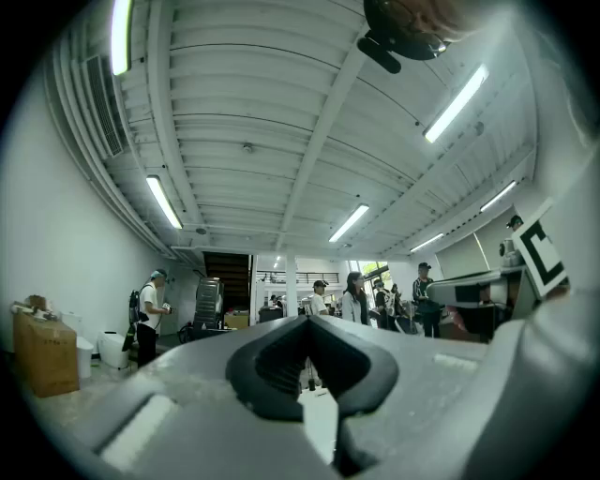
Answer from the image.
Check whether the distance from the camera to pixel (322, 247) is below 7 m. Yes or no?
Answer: yes
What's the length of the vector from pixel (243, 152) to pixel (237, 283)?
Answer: 3.64 m
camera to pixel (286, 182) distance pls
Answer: 1.92 m
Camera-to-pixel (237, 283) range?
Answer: 3.95 m
